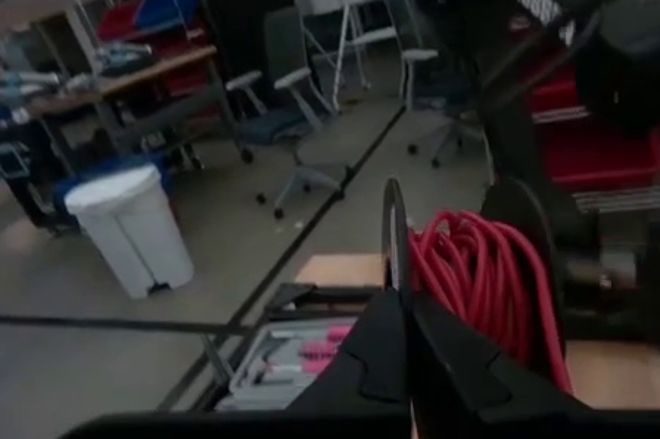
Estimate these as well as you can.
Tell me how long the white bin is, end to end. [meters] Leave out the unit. 0.63
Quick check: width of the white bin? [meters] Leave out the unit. 0.39
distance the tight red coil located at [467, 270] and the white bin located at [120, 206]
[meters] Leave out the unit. 2.49
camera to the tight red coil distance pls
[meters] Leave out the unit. 0.12
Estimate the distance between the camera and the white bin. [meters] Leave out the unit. 2.29
